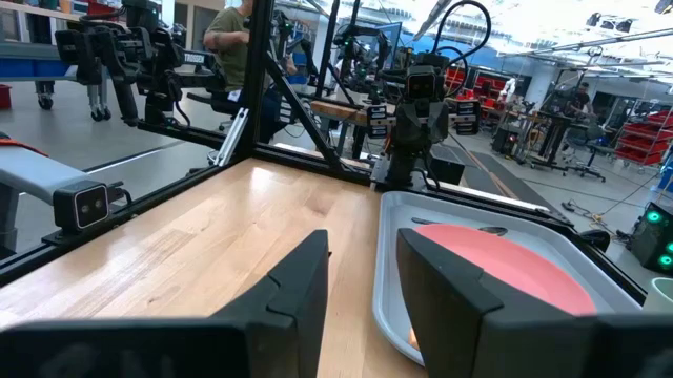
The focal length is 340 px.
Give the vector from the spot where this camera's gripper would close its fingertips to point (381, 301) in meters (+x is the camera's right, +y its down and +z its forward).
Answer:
(0.036, 0.096, 0.242)

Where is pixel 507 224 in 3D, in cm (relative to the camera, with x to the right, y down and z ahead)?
(33.9, 6.7, 67.4)

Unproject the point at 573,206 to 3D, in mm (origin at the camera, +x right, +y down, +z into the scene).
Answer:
(2352, 159, 3355)

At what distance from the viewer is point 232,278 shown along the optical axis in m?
0.374

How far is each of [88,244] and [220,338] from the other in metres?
0.436

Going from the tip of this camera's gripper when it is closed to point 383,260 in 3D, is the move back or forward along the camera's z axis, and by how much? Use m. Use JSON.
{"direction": "forward", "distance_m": 0.319}

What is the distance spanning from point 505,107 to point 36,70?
16.975ft

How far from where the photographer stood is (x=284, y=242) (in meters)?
0.465

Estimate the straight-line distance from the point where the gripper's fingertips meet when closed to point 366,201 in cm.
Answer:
55.4

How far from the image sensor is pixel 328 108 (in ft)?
5.241

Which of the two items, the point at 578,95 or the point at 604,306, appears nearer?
the point at 604,306

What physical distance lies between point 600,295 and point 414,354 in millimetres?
365

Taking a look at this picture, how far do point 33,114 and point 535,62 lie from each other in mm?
5999

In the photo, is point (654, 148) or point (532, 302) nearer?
point (532, 302)

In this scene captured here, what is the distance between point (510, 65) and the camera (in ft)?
16.264

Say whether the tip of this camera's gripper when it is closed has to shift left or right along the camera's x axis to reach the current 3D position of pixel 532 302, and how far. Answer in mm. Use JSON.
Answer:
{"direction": "right", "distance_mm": 26}

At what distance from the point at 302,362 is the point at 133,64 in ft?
2.523

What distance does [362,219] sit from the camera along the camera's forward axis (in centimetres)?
57.7

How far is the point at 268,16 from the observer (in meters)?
0.688

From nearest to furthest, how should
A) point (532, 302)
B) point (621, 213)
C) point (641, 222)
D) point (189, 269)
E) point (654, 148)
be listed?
point (532, 302), point (189, 269), point (641, 222), point (621, 213), point (654, 148)

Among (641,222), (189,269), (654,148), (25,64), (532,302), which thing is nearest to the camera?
(532,302)

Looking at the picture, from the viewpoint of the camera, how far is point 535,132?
4.752 meters

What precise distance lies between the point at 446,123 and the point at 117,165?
2571 millimetres

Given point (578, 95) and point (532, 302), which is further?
point (578, 95)

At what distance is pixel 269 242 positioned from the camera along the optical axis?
45.8 centimetres

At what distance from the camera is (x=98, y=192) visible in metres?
0.392

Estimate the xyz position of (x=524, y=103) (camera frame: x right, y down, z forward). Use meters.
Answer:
(2.621, -1.210, 4.730)
